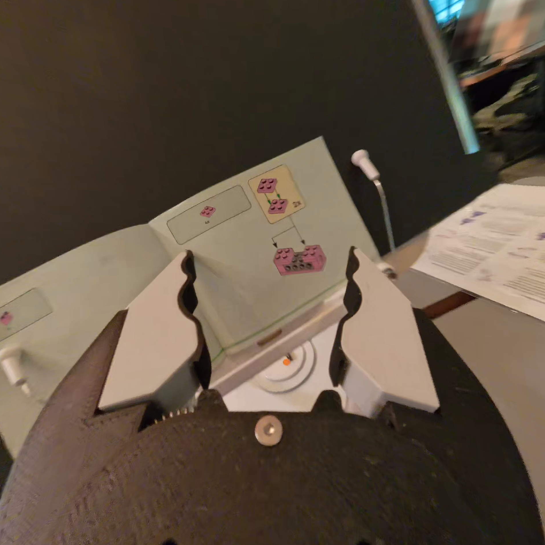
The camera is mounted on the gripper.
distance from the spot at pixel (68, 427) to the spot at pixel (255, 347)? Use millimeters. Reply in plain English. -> Between the spot at pixel (68, 427) and the spot at pixel (255, 347), the distance is 106 mm.
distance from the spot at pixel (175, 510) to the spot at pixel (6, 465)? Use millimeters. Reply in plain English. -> Straight-line distance, the spot at pixel (175, 510) to the spot at pixel (6, 465): 187 mm.
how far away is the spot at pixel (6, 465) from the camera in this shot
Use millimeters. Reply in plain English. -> As far as I can tell, the spot at pixel (6, 465) is 138 mm from the camera.
